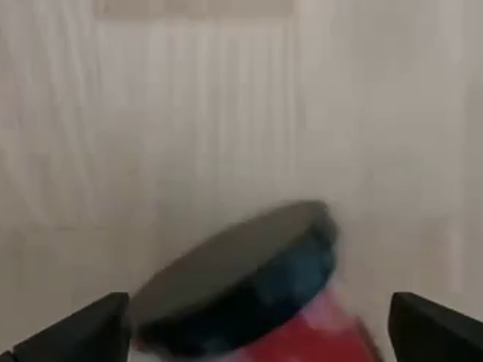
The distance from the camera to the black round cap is 9 centimetres.
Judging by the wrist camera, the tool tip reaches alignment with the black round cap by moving up.
